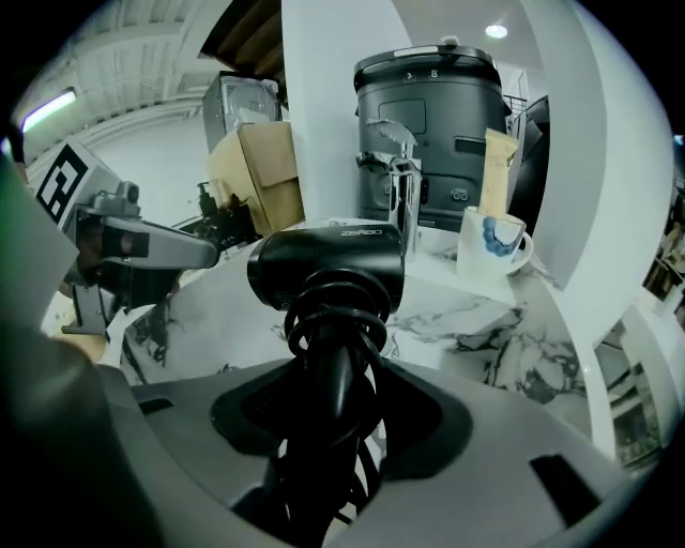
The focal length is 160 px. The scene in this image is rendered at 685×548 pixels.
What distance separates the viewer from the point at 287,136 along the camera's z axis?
526 millimetres

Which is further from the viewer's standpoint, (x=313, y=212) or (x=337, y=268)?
(x=313, y=212)

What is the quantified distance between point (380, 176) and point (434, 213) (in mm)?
234

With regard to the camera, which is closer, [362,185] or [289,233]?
[289,233]

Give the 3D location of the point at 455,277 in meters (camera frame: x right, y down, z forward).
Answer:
(0.157, 0.000, 0.201)

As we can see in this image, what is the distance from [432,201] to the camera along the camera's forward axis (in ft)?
1.544

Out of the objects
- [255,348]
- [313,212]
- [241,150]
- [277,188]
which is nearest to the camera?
[255,348]

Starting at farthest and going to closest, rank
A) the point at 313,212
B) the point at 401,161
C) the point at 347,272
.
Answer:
the point at 313,212 → the point at 401,161 → the point at 347,272

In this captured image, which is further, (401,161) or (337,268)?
(401,161)

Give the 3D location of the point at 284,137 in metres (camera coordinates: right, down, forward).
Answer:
(-0.244, -0.574, 0.517)

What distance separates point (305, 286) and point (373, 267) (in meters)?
0.047

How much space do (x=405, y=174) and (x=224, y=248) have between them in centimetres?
65.9

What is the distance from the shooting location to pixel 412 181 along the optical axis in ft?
0.584

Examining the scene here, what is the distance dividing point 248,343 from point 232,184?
2.309 ft

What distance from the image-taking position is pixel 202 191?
1.527 feet

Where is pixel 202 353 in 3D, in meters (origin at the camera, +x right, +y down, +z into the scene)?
(-0.266, 0.144, 0.230)

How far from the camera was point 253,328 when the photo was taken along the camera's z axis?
0.932 feet

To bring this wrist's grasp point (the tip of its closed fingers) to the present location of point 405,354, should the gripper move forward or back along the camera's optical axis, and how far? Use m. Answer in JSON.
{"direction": "forward", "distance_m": 0.141}

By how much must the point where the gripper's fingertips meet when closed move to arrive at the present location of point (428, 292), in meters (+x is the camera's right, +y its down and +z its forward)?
(0.126, -0.032, 0.104)

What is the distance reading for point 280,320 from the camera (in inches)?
13.03

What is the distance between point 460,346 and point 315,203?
2.280ft

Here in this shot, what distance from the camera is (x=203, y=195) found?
46.7 cm

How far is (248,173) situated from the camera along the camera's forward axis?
50.1cm

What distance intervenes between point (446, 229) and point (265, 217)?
70.7cm

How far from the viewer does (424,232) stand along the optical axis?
25.6 cm

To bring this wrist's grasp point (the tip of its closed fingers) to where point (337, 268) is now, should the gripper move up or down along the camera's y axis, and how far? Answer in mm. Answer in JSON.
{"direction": "up", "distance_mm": 59}

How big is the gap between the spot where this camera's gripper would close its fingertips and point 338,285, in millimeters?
49
